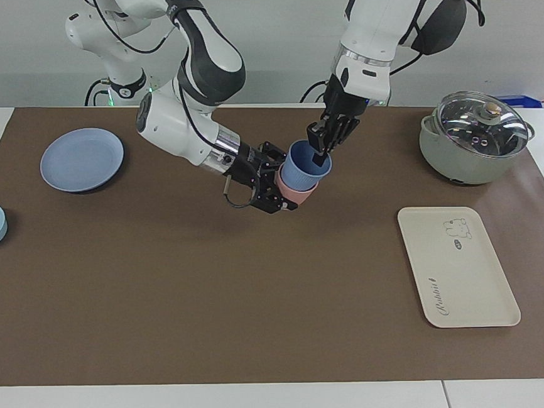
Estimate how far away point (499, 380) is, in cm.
79.8
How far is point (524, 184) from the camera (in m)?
1.09
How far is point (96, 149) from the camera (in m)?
1.12
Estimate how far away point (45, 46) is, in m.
1.74
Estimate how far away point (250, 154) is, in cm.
71.1
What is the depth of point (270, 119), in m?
1.22
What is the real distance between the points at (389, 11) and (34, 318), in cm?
91.3
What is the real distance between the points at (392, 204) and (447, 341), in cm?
35.1
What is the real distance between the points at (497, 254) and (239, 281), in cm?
63.9
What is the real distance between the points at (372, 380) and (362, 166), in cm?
55.8
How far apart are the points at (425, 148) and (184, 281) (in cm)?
75.3
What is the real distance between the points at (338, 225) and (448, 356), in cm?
36.9
